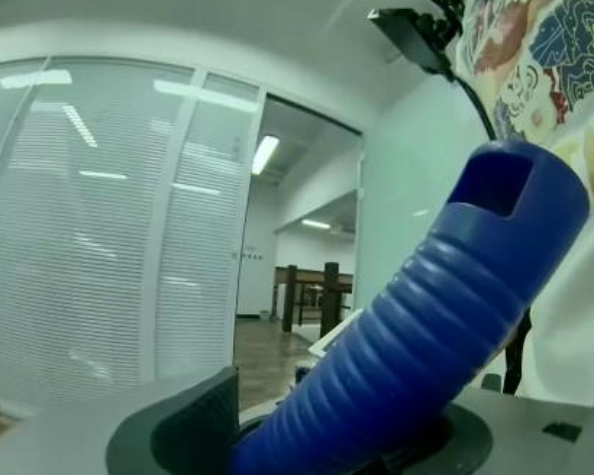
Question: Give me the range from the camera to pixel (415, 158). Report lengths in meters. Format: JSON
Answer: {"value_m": 1.248}

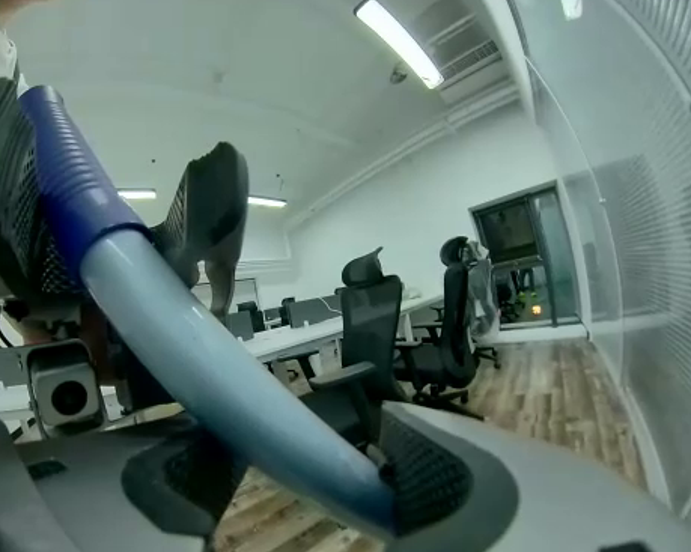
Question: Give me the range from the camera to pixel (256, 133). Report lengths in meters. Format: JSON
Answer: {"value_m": 2.890}

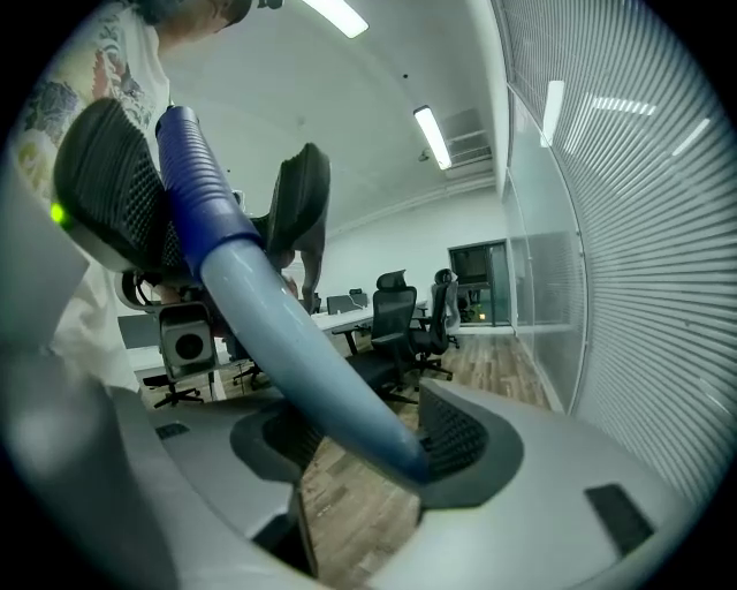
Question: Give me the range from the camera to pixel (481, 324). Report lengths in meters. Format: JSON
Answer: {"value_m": 3.471}

